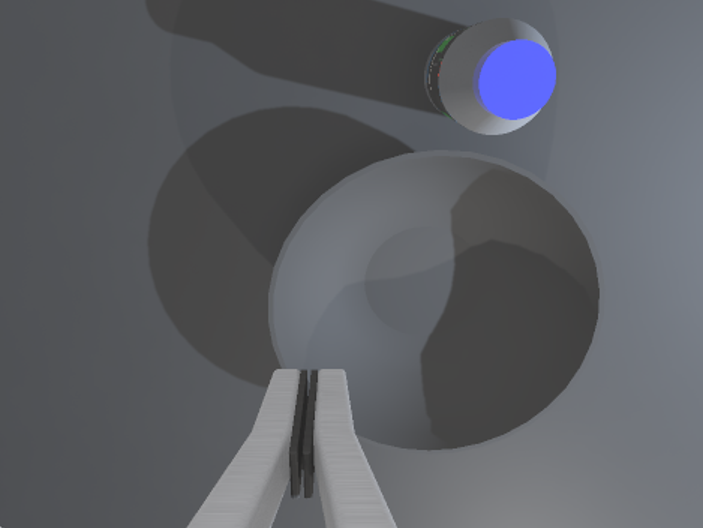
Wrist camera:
* **further back: the bottle at pixel x=490, y=77 or the bowl at pixel x=439, y=299:** the bowl
* **nearest pick (the point at x=543, y=20, the point at x=131, y=393):** the point at x=543, y=20
* **range to the point at x=74, y=207:** 35.3 cm
* **the point at x=6, y=254 depth value:** 36.6 cm
* **Distance (the bottle at pixel x=490, y=77, the bowl at pixel x=439, y=299):** 17.9 cm
